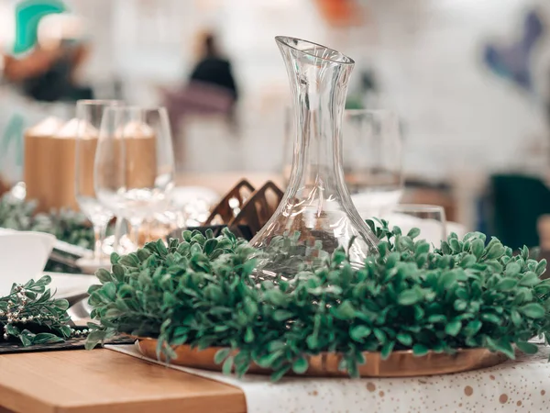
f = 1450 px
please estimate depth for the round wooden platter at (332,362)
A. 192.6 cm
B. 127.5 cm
B
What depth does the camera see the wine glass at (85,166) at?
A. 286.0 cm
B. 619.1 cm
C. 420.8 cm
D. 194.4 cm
D
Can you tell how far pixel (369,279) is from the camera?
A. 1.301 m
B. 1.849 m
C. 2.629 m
A
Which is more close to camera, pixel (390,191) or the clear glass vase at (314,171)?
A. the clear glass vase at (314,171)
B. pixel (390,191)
A
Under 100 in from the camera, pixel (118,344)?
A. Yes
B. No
A
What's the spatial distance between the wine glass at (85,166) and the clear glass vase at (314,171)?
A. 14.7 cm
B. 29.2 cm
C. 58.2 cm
C
